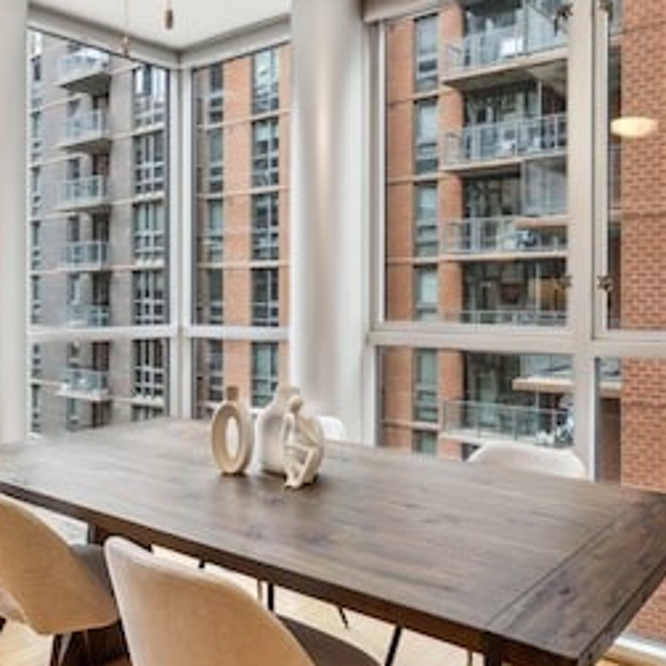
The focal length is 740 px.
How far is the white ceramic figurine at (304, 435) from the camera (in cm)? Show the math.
Endpoints: (299, 393), (299, 488)
True span ≈ 27.7 cm
Span in pixels = 488 - 393 = 95 px
Distance from the camera = focal length × true span / span in pixels = 740 × 27.7 / 95 = 215.8 cm
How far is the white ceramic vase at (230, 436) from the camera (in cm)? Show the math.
Endpoints: (232, 386), (232, 476)
True span ≈ 27.2 cm
Span in pixels = 476 - 386 = 90 px
Distance from the camera = focal length × true span / span in pixels = 740 × 27.2 / 90 = 223.6 cm
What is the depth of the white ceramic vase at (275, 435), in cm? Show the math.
Endpoints: (285, 384), (264, 471)
True span ≈ 27.5 cm
Span in pixels = √((285 - 264)² + (471 - 384)²) = 89 px
Distance from the camera = focal length × true span / span in pixels = 740 × 27.5 / 89 = 228.7 cm
